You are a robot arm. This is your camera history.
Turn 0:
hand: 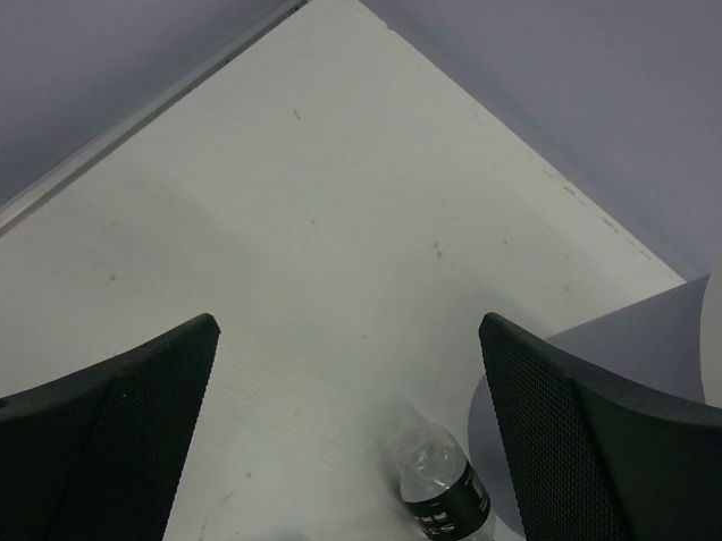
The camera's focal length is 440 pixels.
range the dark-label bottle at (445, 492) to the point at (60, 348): 31 cm
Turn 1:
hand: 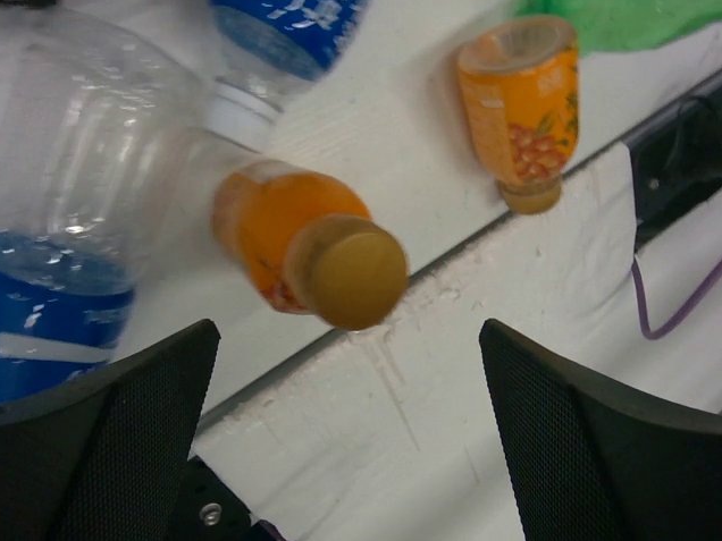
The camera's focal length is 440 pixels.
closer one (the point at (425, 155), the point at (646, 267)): the point at (425, 155)
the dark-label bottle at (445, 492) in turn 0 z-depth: 33 cm
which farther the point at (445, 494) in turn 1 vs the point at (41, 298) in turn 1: the point at (445, 494) in turn 1
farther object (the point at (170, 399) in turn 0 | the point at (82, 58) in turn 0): the point at (82, 58) in turn 0
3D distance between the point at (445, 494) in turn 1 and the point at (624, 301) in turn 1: 27 cm
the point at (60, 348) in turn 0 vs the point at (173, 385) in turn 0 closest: the point at (173, 385) in turn 0
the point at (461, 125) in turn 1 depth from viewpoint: 30 cm
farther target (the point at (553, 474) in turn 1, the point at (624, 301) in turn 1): the point at (624, 301) in turn 1
